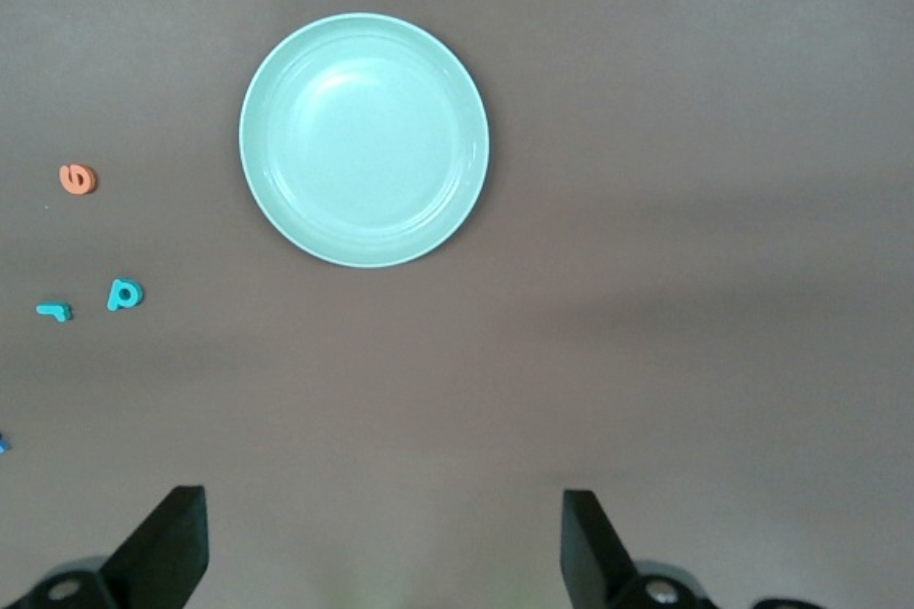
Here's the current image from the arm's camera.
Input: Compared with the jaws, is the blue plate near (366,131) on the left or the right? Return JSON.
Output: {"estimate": "left"}
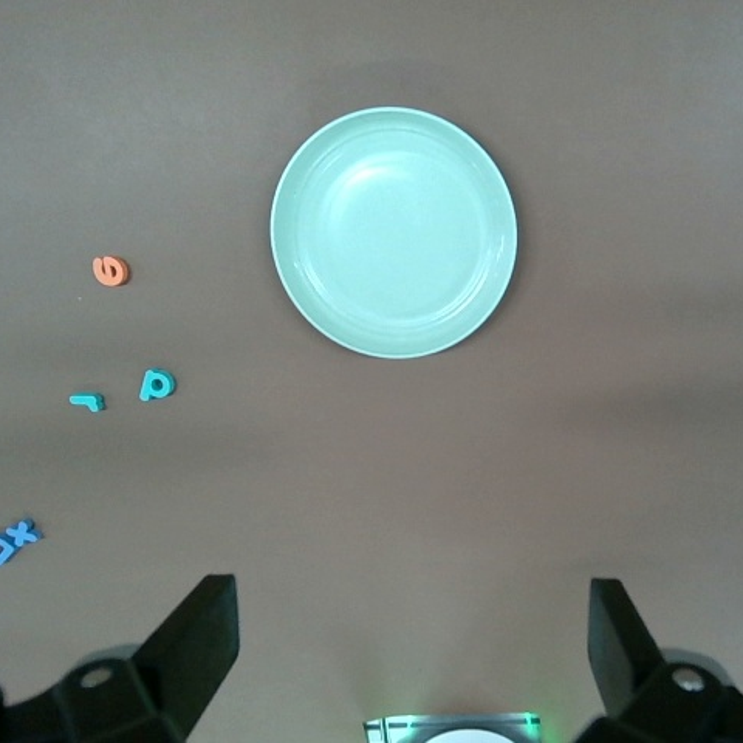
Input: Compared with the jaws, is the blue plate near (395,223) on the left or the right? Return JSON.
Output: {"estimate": "left"}
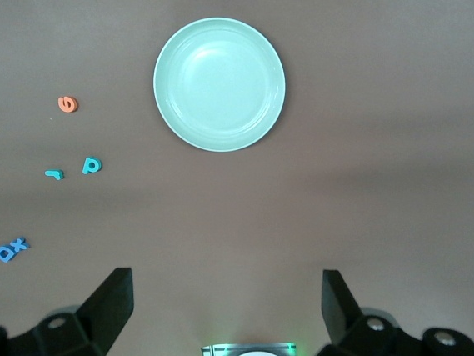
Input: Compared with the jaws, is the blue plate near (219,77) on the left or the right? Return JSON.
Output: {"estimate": "left"}
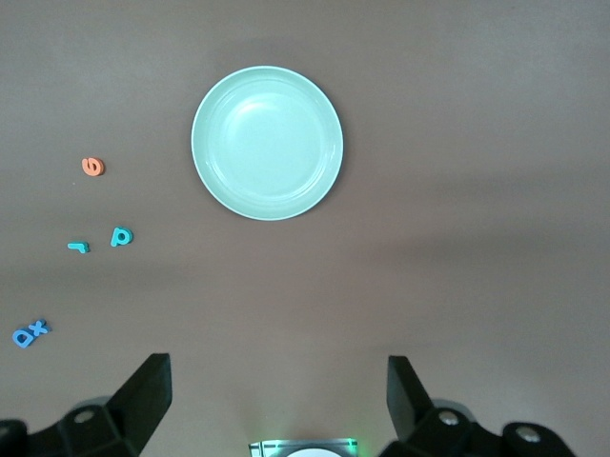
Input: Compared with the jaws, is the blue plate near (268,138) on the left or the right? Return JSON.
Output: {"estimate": "left"}
